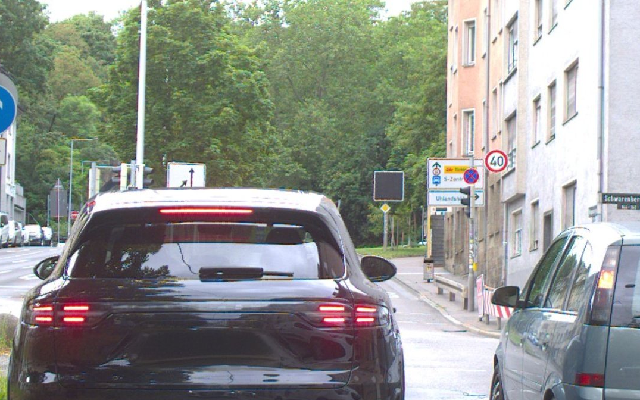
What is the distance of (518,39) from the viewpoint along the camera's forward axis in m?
61.9

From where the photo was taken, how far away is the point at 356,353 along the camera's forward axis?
9610 millimetres

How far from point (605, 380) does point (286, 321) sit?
2136 millimetres

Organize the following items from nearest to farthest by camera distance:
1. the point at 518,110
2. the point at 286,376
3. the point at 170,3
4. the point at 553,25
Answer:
1. the point at 286,376
2. the point at 553,25
3. the point at 518,110
4. the point at 170,3

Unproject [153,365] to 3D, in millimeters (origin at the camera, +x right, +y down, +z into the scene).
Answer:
(-759, 748, 9257)

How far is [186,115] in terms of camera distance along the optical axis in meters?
66.4

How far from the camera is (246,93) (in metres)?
66.4

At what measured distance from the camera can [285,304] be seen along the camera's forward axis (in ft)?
31.2

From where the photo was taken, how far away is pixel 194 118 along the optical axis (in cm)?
6649

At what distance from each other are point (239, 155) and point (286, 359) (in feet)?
227

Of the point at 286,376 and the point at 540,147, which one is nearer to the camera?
the point at 286,376

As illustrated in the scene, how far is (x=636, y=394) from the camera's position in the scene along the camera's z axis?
35.4 ft

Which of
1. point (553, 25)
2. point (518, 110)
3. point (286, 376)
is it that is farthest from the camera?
point (518, 110)

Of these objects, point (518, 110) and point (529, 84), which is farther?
point (518, 110)

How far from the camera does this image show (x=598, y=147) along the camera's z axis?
44.7 meters

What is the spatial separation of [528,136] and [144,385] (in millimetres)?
49838

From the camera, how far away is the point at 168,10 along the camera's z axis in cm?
6703

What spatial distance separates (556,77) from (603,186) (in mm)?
9137

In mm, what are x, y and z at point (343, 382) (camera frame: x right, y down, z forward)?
(113, 870, 9786)

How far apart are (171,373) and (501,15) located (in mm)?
59226

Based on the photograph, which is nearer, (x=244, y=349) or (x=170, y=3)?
(x=244, y=349)

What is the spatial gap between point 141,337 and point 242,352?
0.48 metres

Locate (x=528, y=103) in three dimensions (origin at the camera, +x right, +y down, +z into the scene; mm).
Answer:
(5827, -2684, 57207)
